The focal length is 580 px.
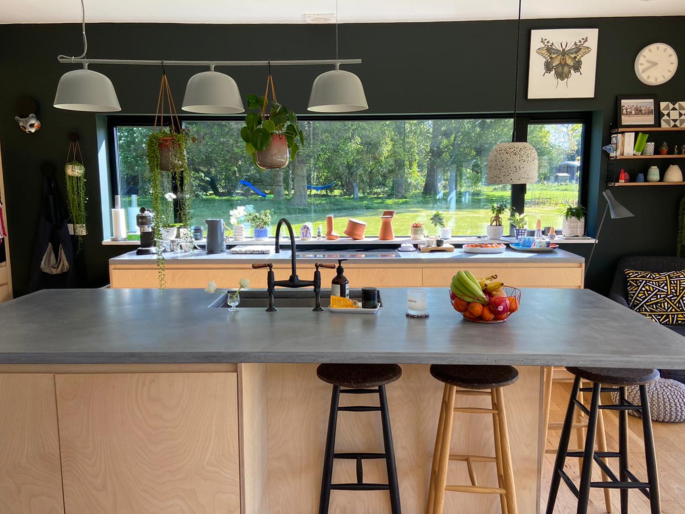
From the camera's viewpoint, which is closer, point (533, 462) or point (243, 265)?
point (533, 462)

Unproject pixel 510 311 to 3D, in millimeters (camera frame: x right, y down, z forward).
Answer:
(673, 218, 2306)

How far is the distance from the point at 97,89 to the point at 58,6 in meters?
2.22

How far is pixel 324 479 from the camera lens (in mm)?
2236

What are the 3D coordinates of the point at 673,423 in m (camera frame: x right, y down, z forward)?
(2.07, 1.04, 3.59)

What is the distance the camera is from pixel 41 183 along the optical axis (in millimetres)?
4795

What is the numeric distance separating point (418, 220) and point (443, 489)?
10.7 ft

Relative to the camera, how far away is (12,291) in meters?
4.90

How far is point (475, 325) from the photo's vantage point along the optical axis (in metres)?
2.28

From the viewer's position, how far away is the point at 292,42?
4.67 meters

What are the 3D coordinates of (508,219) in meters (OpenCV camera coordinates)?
(1.46, -0.32, 5.05)

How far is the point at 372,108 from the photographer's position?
4.74 metres

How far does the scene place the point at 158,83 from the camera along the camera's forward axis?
4.74m

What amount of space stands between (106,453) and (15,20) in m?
3.96

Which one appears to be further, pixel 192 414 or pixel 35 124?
pixel 35 124

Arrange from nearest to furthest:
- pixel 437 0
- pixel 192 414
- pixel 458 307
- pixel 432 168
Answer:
1. pixel 192 414
2. pixel 458 307
3. pixel 437 0
4. pixel 432 168

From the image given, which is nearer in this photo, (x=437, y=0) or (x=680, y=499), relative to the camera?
(x=680, y=499)

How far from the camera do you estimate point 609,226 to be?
4.79 meters

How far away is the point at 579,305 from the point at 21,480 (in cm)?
237

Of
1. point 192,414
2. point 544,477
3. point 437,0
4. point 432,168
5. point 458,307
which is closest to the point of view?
point 192,414

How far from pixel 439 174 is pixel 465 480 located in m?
3.11

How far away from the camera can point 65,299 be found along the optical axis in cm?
283

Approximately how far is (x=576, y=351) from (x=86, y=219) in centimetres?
422
